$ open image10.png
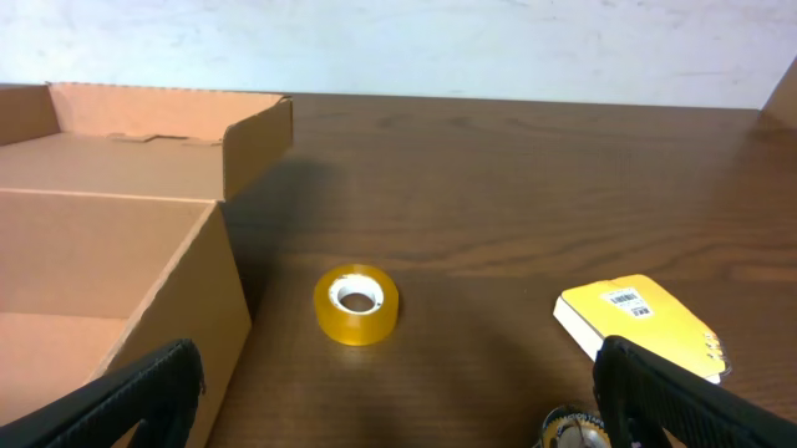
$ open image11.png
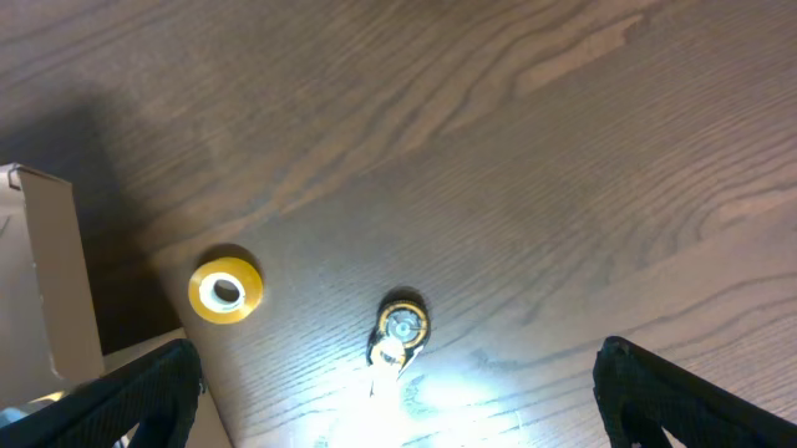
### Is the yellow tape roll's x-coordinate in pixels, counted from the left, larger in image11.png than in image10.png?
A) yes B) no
B)

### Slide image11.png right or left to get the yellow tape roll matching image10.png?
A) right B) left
A)

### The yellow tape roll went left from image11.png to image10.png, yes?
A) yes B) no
B)

